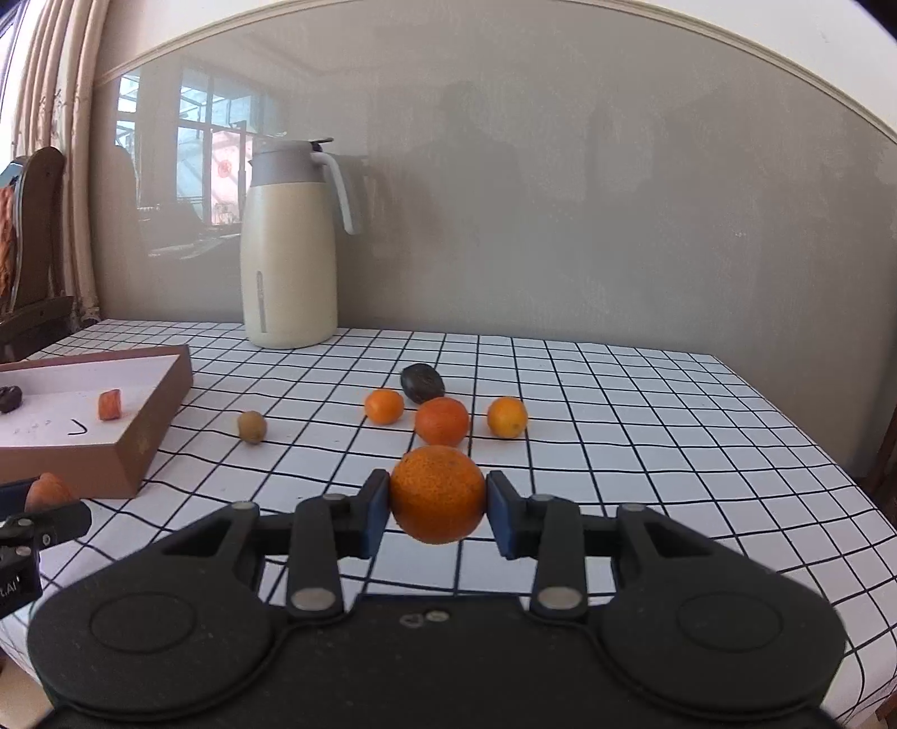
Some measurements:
Prompt: is the small yellow-brown round fruit @ (505, 416) narrow enough for a gripper opening of 80mm?
Response: Yes.

Prompt: Along the camera's depth axis, is the dark fruit @ (421, 383) farther or closer than the orange @ (437, 489)?
Response: Farther.

Prompt: Which is it for the orange @ (437, 489) to reach the small yellow-brown round fruit @ (505, 416): farther from the camera, or closer to it?
Response: Farther.

